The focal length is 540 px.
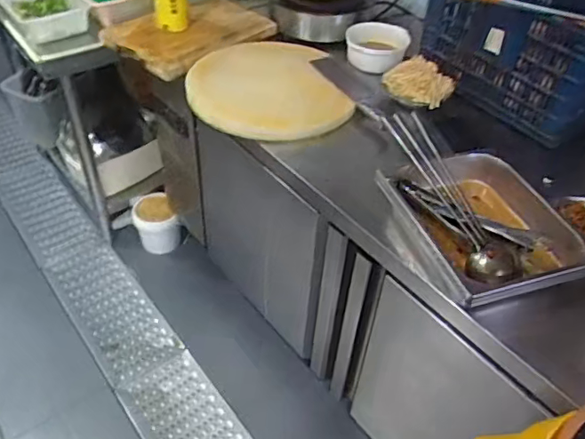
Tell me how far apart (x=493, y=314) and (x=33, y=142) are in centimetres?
200.7

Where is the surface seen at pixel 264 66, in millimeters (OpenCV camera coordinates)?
(-67, -365, 1289)

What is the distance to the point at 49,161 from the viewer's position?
222.8 cm

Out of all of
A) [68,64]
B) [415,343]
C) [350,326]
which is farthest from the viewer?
[68,64]

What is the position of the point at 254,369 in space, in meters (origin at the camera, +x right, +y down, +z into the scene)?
(-0.115, 0.458, 1.653)

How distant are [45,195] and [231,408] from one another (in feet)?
3.819

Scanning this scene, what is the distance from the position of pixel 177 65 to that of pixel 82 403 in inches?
38.18

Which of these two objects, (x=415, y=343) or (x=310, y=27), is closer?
(x=415, y=343)

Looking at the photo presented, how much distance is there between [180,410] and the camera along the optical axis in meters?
1.502

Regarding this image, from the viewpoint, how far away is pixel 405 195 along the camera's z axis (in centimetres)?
97.2

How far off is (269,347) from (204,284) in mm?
310

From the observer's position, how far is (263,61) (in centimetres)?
130.3

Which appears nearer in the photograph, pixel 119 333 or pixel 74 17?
pixel 74 17

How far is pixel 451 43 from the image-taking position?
125.2 cm

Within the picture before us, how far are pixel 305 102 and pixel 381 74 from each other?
0.232m

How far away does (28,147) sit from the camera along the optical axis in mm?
2233

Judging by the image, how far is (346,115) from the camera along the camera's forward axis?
46.68 inches

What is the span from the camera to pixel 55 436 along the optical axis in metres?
1.456

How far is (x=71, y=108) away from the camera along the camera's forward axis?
155.3 centimetres

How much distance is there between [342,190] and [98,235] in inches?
45.77

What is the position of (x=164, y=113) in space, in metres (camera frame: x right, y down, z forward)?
(-0.361, -0.299, 1.522)

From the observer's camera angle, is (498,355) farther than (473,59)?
No

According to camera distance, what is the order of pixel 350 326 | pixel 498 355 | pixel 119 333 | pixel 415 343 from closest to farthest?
1. pixel 498 355
2. pixel 415 343
3. pixel 350 326
4. pixel 119 333
